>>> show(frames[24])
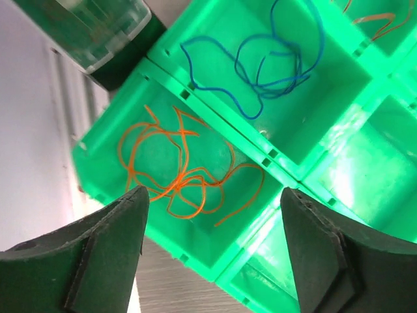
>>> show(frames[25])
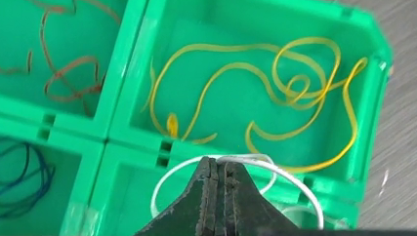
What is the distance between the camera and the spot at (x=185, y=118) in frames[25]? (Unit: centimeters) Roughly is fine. From the lens, the spot at (x=185, y=118) in frames[25] is about 33 centimeters away.
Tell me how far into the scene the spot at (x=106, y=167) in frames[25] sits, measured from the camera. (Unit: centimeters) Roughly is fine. The distance between the camera and the spot at (x=106, y=167) in frames[25] comes out to 25 centimeters.
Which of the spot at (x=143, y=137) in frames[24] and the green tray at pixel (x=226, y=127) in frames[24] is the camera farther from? From the camera's viewpoint, the farther of the spot at (x=143, y=137) in frames[24] and the green tray at pixel (x=226, y=127) in frames[24] is the spot at (x=143, y=137) in frames[24].
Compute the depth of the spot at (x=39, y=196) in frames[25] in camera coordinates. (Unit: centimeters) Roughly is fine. Measured from the camera, the spot at (x=39, y=196) in frames[25] is 32 centimeters away.
